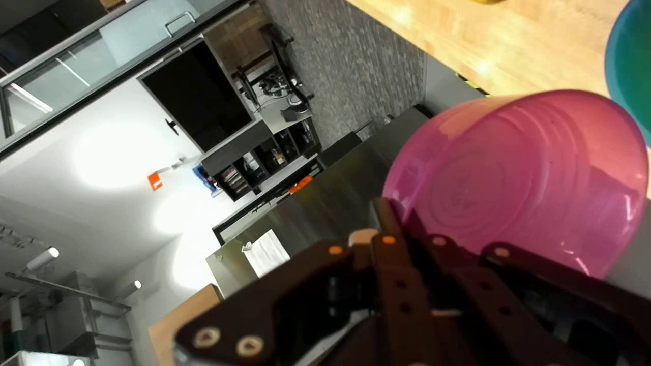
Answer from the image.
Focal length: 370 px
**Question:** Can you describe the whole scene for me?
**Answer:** The view is tilted, with your dark gripper in the foreground next to a glossy pink bowl. Part of a teal, rounded object sits on a light wooden surface at the right. Behind them are a grey floor, a white wall with a big black screen, and dark shelves holding assorted items.

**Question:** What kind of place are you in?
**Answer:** You're in an indoor room that looks like a lab or workspace.

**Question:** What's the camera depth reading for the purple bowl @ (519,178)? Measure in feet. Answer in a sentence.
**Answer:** The estimated depth of the purple bowl @ (519,178) from the camera is 0.6ft.

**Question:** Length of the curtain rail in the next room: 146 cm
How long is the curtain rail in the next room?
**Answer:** 146 cm

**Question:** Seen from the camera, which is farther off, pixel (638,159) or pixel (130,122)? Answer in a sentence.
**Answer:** Between pixel (130,122) and pixel (638,159), the one that lies farther from the camera is pixel (130,122).

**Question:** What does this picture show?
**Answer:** A dark gripper is at a shiny pink bowl in a tilted view of a room with a wooden tabletop and a large dark screen.

